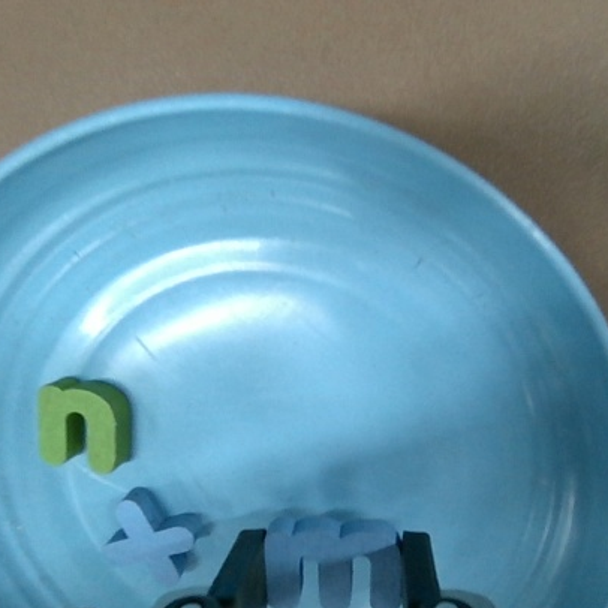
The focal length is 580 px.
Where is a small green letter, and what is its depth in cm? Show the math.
Position in the image: (75, 411)
Edge pixels: (39, 425), (129, 425)
Apparent size = 129 − 39 = 90 px
Real size ≈ 2.4 cm
Distance = focal length × real size ÷ apparent size = 580 × 2.4 ÷ 90 = 15.5 cm
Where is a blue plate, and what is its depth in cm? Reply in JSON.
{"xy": [336, 328], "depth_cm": 15.7}
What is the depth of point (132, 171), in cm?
13.8
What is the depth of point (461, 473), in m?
0.167
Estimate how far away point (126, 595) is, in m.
0.180
